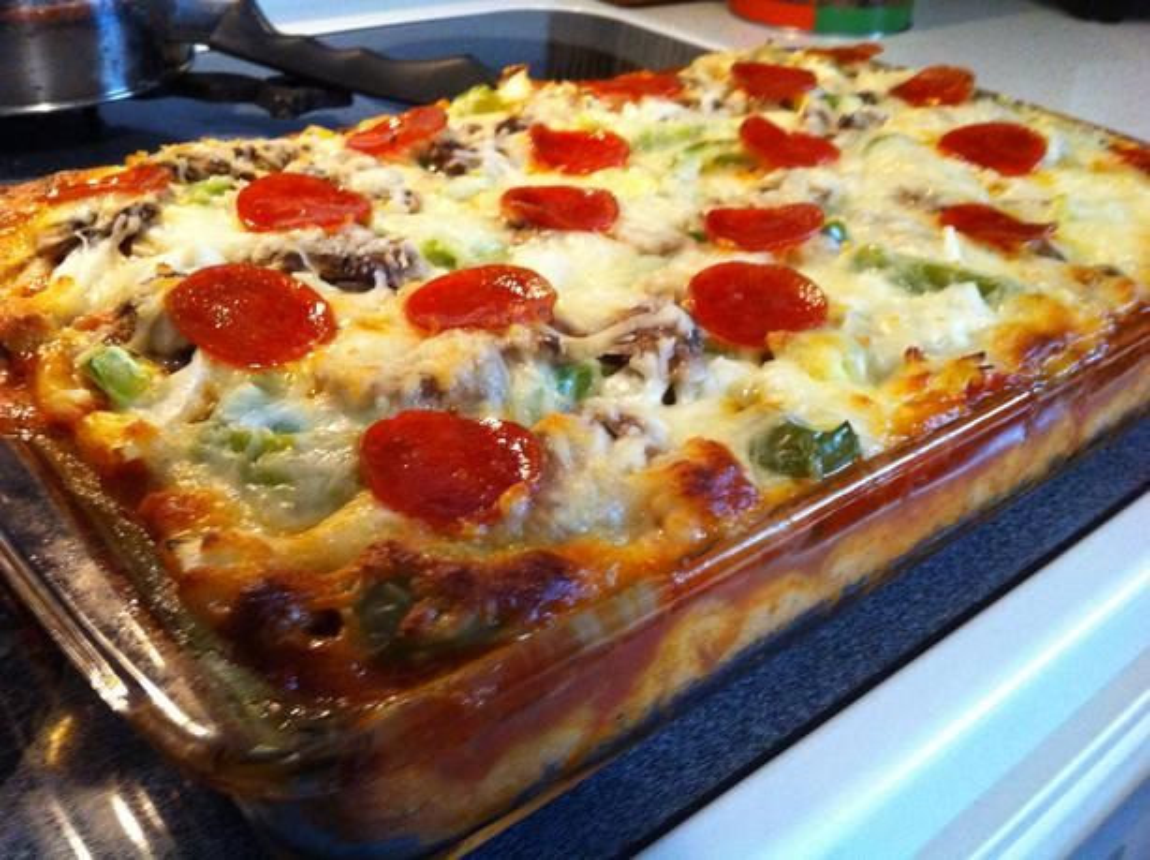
Tip to tip, the pepperoni slice at pixel x=448, y=465 measures about 37 mm.
The pepperoni slice at pixel x=448, y=465 sits 367 mm from the camera.
